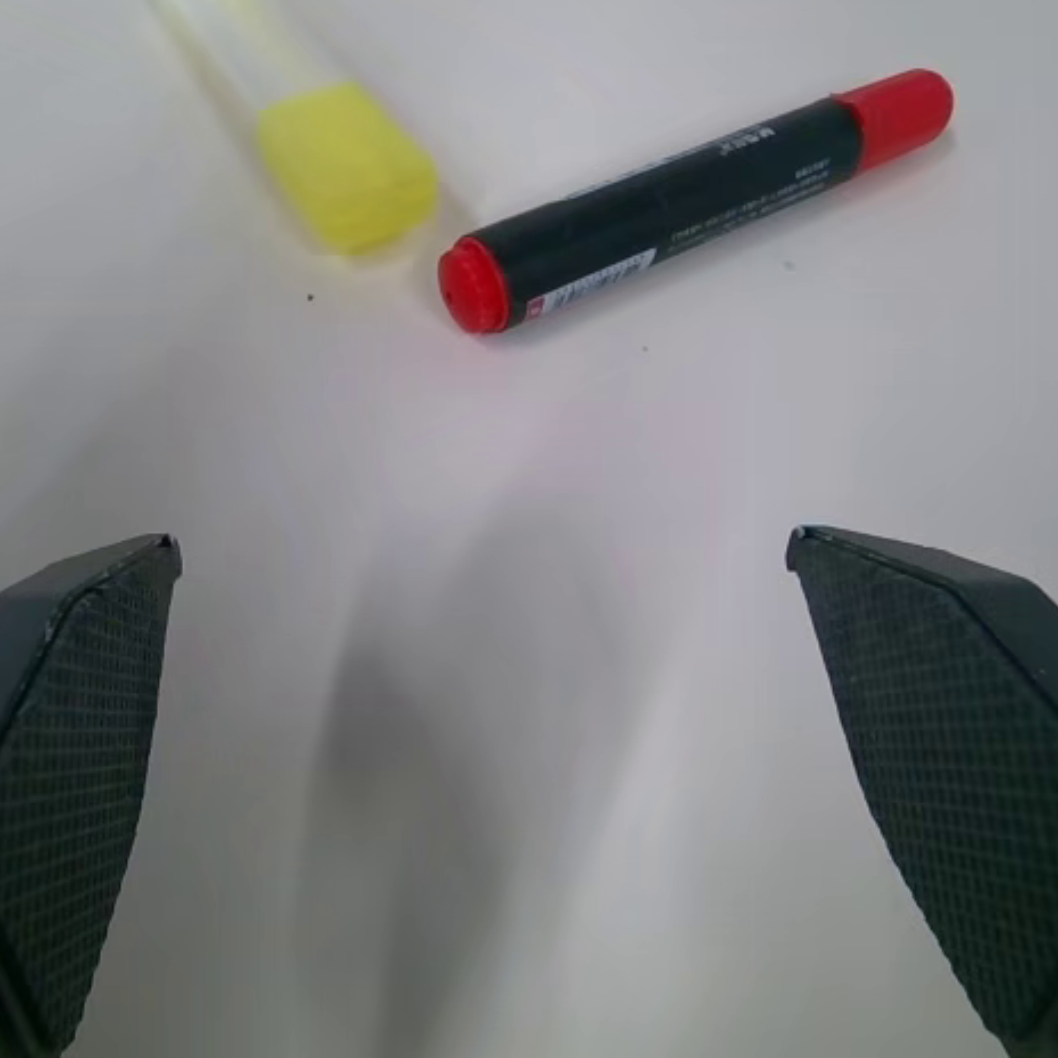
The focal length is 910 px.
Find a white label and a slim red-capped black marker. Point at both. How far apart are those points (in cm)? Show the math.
White label: at (573, 293), depth ≈ 16.3 cm
Slim red-capped black marker: at (516, 270), depth ≈ 15.4 cm
Difference in the image plane ≈ 1.2 cm
Depth difference = 16.3 - 15.4 = 0.9 cm
Straight-line distance = √(difference in the image plane² + depth difference²) = √(1.2² + 0.9²) = 1.5 cm
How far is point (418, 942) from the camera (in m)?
0.113
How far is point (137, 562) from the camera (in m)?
0.090
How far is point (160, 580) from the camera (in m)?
0.096
